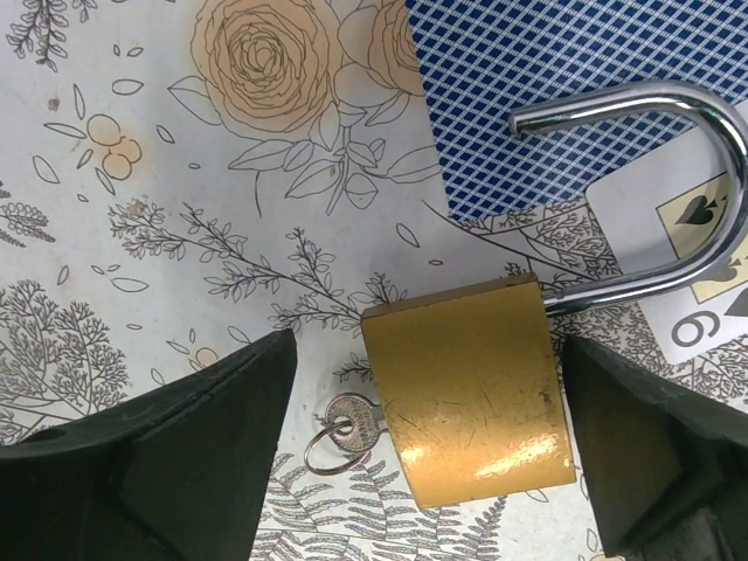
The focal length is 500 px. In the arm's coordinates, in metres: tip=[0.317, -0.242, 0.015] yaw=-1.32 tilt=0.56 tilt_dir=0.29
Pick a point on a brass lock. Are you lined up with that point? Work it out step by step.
Brass lock: pixel (456, 341)
Going straight down, the gripper lands at: (428, 349)
Error right in the picture ≈ 0.007 m
Error up in the picture ≈ 0.007 m
Picture right, in the arm's axes = (cos(yaw), sin(yaw)) = (cos(-1.32), sin(-1.32)) = (0.248, -0.969)
Picture up, in the arm's axes = (-sin(yaw), cos(yaw)) = (0.969, 0.248)
Move = error right × picture right + error up × picture up = 0.007 × (0.248, -0.969) + 0.007 × (0.969, 0.248) = (0.009, -0.005) m
Target = tip + move = (0.317, -0.242) + (0.009, -0.005) = (0.326, -0.247) m
Length of the move = √(0.009² + (-0.005)²) = 0.010 m
Lined up (within 0.02 m)? 0.010 < 0.02, so yes
